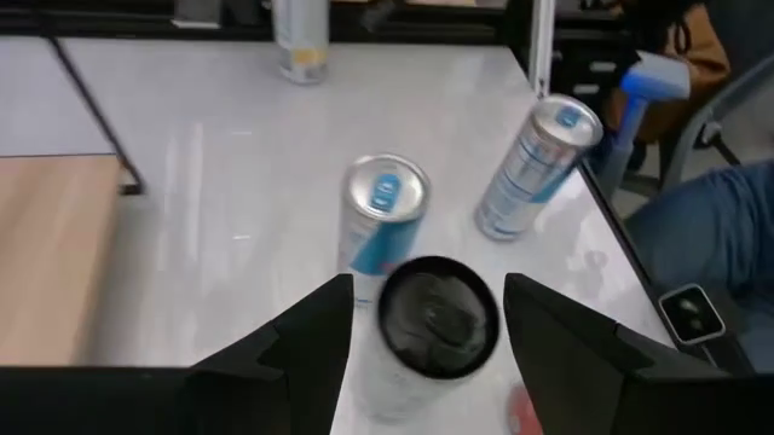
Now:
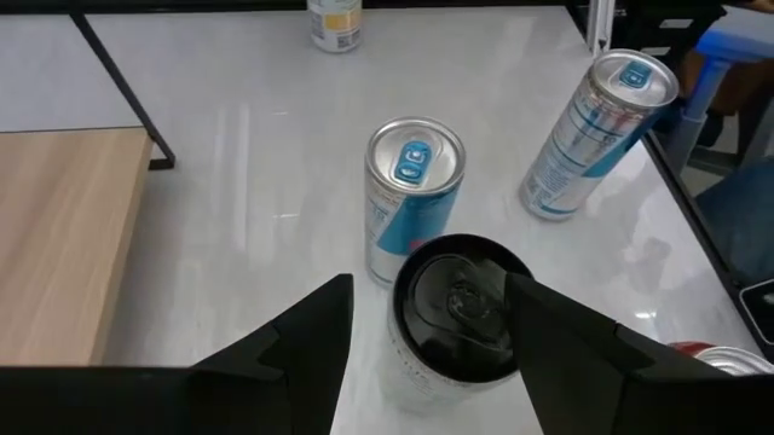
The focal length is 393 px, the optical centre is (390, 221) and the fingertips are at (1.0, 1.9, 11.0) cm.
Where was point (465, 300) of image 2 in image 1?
[436, 311]
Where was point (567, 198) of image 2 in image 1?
[517, 221]
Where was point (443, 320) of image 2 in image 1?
[419, 329]
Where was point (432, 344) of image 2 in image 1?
[408, 351]
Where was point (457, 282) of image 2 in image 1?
[428, 297]
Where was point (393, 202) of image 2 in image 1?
[367, 228]
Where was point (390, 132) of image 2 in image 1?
[364, 166]
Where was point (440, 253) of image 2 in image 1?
[415, 272]
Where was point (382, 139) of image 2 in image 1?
[357, 172]
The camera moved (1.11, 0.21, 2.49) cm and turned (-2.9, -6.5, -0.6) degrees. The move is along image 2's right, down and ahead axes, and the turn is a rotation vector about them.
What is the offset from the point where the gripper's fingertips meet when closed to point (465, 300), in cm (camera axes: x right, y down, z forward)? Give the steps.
In image 1: (436, 311)
Lens distortion: small
Corrected for the turn = (436, 311) rotated by (2.9, 6.5, 0.6) degrees = (480, 293)
Parallax in x = 480 − 465 = 15 px
Pixels from centre = 480 − 390 = 90 px
Depth = (focal length × move right − pixels from centre × move ahead) ÷ parallax = (393 × 1.11 − 90 × 2.49) ÷ 15 = (436.23 − 224.1) ÷ 15 = 212.13 ÷ 15 = 14.1 cm
Right of the camera = (x − centre x) × depth ÷ focal length = (465 − 390) × 14.1 ÷ 393 = 2.7 cm
Down from the camera = (y − centre y) × depth ÷ focal length = (300 − 221) × 14.1 ÷ 393 = 2.8 cm
Offset = (right, down, depth) − fingertips = (2.7, 2.8, 14.1) − (1.0, 1.9, 11.0) = (1.7, 0.9, 3.1) cm
Would closing now pinch that exact spot? no
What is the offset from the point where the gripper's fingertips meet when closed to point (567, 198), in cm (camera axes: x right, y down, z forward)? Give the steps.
In image 1: (517, 221)
Lens distortion: small
Corrected for the turn = (517, 221) rotated by (2.9, 6.5, 0.6) degrees = (569, 202)
Parallax in y = 202 − 198 = 4 px, too small to triangulate
Estimated depth ≈ 31.1 cm
Right of the camera = (x − centre x) × depth ÷ focal length = (567 − 390) × 31.1 ÷ 393 = 14.0 cm
Down from the camera = (y − centre y) × depth ÷ focal length = (198 − 221) × 31.1 ÷ 393 = -1.8 cm
Offset = (right, down, depth) − fingertips = (14.0, -1.8, 31.1) − (1.0, 1.9, 11.0) = (13.0, -3.7, 20.1) cm
Would closing now pinch that exact spot? no
